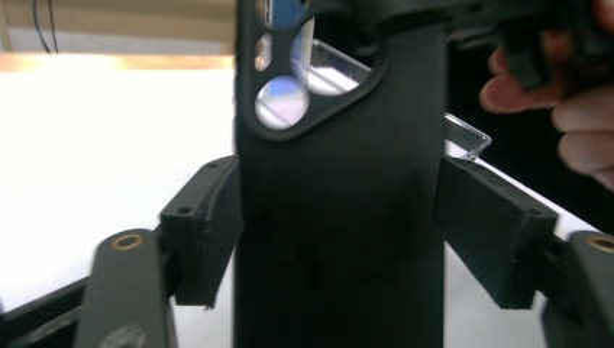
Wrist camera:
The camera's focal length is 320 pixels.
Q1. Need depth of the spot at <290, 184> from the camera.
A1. 0.116m

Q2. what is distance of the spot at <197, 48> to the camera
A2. 1.506m

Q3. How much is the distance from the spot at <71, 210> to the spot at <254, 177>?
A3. 0.160m

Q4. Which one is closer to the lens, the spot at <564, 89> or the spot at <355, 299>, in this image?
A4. The spot at <355, 299>

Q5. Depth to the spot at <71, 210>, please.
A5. 0.200m

